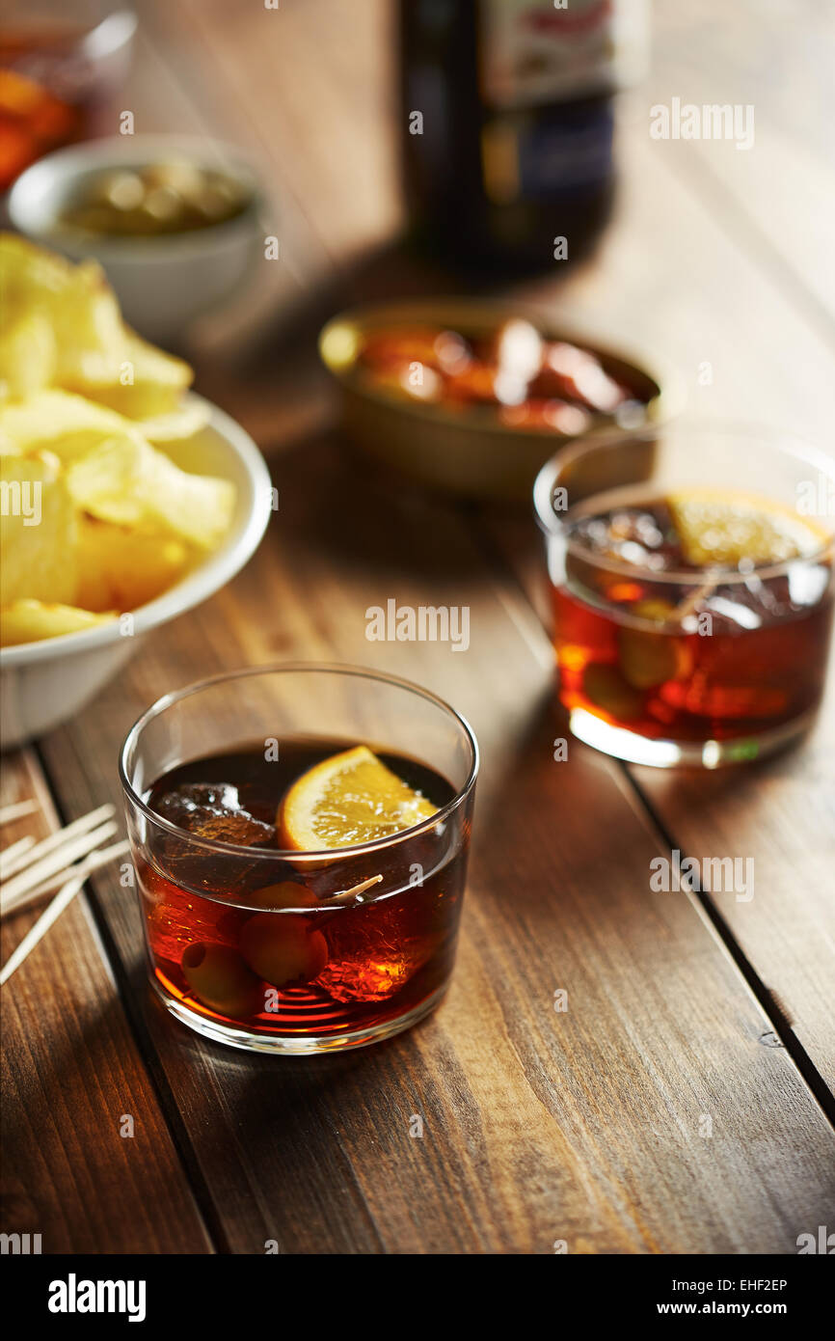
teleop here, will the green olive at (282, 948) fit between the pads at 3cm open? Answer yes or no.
Yes
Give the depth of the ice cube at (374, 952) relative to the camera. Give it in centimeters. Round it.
53
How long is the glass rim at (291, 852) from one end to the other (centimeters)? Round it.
9
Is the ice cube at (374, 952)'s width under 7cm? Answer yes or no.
Yes
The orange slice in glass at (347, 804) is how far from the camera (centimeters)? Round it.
56
